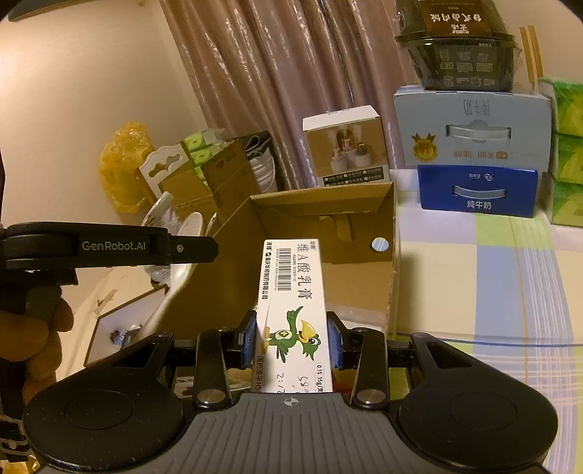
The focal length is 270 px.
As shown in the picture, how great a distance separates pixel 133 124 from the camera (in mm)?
1216

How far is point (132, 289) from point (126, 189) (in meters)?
0.52

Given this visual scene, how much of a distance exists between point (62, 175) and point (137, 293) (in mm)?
771

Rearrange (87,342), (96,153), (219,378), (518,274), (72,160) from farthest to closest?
(96,153) → (72,160) → (87,342) → (518,274) → (219,378)

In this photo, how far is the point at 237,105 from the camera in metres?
1.56

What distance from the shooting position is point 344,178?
46.7cm

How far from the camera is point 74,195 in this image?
1.08 m

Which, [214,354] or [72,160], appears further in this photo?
[72,160]

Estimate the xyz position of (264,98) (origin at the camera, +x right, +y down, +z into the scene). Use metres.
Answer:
(-0.149, -0.880, 1.381)

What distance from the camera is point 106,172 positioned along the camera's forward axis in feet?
3.75

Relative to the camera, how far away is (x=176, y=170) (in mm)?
1196

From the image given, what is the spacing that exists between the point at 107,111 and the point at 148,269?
102.9cm

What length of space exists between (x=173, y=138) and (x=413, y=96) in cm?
169.7

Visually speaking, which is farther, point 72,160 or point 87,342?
point 72,160

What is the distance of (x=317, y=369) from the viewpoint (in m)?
0.11

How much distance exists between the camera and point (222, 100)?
1584mm

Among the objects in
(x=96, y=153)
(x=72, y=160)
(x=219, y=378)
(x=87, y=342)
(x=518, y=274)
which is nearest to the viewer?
(x=219, y=378)

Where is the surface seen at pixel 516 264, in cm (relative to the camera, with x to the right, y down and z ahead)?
(32.7, 1.7, 29.5)

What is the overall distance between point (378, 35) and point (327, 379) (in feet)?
4.76

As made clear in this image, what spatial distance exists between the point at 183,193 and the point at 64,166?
0.75 m

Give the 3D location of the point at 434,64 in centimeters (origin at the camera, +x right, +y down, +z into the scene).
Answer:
(21.8, -28.4, 29.8)

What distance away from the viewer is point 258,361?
0.375ft

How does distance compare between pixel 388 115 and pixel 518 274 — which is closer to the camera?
pixel 518 274
